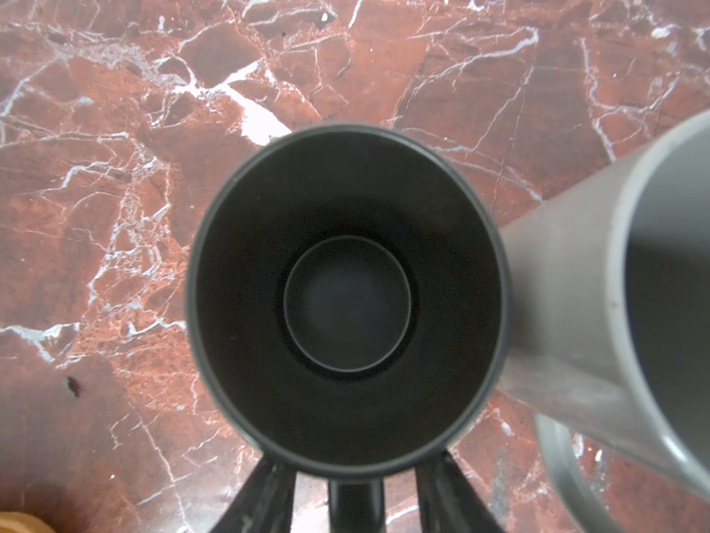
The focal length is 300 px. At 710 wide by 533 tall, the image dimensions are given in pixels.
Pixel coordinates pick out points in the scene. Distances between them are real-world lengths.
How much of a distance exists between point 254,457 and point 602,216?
0.173 meters

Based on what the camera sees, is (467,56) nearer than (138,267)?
No

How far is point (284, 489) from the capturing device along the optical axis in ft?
0.248

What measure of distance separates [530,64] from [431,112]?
0.237ft

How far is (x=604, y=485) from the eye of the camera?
0.158 metres

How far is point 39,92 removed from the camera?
181 mm

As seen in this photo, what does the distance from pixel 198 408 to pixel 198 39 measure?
0.208 m

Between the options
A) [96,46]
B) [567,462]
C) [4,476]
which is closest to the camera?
[567,462]

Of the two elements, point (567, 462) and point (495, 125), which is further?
point (495, 125)

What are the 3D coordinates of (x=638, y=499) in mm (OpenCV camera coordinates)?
(150, 115, 158)

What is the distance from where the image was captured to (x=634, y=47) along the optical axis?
7.75 inches

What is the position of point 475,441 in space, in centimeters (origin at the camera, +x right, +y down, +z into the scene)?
(6.4, 8.8, 16.0)

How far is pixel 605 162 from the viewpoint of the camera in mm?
185

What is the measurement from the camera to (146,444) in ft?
0.507

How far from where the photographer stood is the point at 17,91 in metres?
0.180

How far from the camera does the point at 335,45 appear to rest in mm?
191

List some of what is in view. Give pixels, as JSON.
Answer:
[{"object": "grey mug", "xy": [697, 300]}, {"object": "black mug", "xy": [345, 295]}]

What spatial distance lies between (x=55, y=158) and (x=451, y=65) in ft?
0.806
